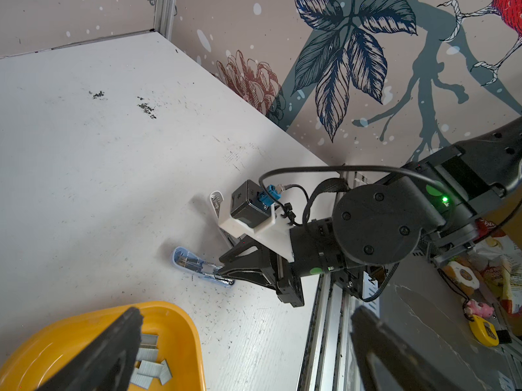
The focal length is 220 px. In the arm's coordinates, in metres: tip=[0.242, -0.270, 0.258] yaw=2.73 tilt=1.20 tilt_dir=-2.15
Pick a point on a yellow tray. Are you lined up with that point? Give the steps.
Yellow tray: pixel (54, 345)
Spot straight below the gripper: (166, 364)
Gap right in the image ≈ -0.110 m
Gap up in the image ≈ 0.011 m
Image right, in the arm's axes = (cos(yaw), sin(yaw)) = (cos(2.73), sin(2.73)) = (-0.916, 0.400)
Image up, in the arm's axes = (-sin(yaw), cos(yaw)) = (-0.400, -0.916)
Move = gap right * image right + gap up * image up = -0.110 * (-0.916, 0.400) + 0.011 * (-0.400, -0.916) = (0.096, -0.054) m
Goal = tip + move = (0.242, -0.270) + (0.096, -0.054) = (0.338, -0.324) m
Length of the move = sqrt(0.096^2 + (-0.054)^2) = 0.110 m
Lined up (within 0.02 m)? 0.110 >= 0.02, so no
